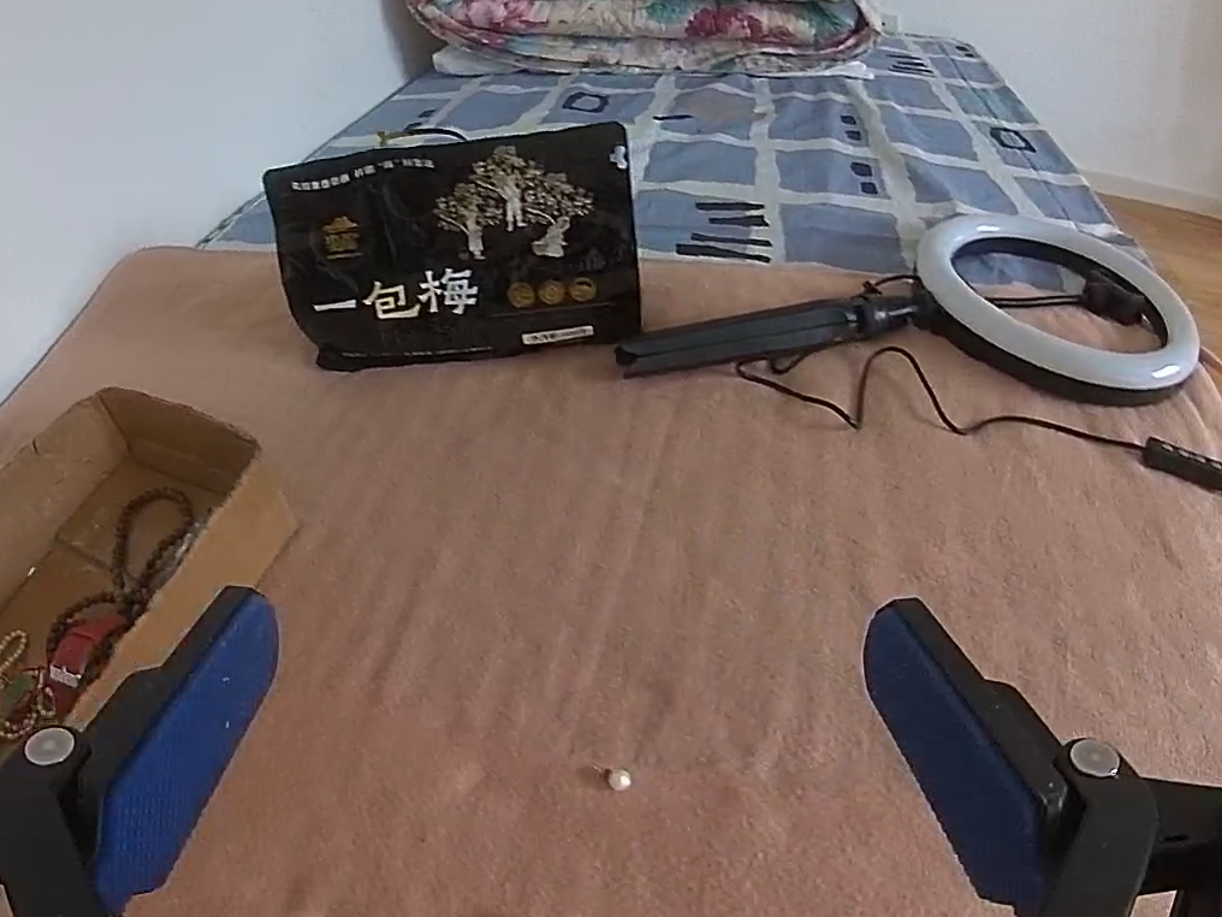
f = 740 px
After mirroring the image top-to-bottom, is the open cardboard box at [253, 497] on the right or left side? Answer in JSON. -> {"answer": "left"}
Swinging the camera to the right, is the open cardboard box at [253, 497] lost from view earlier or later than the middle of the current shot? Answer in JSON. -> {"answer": "earlier"}
